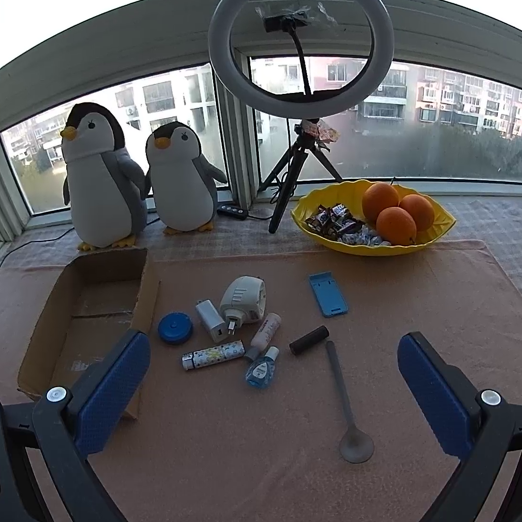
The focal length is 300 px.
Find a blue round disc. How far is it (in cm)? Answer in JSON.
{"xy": [175, 327], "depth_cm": 37.8}
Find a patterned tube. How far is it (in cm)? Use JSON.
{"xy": [213, 354], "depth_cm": 34.7}
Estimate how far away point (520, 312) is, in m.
0.35
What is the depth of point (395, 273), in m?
0.45
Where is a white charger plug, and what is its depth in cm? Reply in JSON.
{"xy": [210, 321], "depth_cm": 36.0}
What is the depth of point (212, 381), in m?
0.33
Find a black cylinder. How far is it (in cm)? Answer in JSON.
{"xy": [308, 340], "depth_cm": 35.3}
